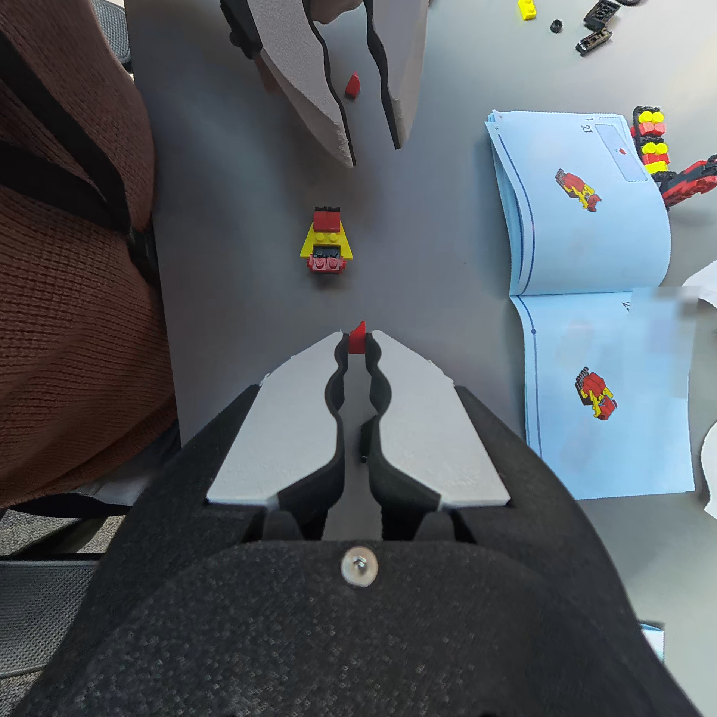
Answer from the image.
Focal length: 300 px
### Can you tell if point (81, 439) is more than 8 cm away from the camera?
yes

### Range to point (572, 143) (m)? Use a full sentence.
Relative to the camera, point (572, 143) sits at a depth of 0.204 m.

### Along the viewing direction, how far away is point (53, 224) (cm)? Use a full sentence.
Along the camera's viewing axis, point (53, 224) is 13.0 cm out.

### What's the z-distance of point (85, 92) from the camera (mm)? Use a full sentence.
The estimated depth of point (85, 92) from the camera is 141 mm.

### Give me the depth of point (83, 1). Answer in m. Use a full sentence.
Point (83, 1) sits 0.136 m from the camera.

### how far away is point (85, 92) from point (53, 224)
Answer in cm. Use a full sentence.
A straight line from point (53, 224) to point (85, 92) would be 6.8 cm long.

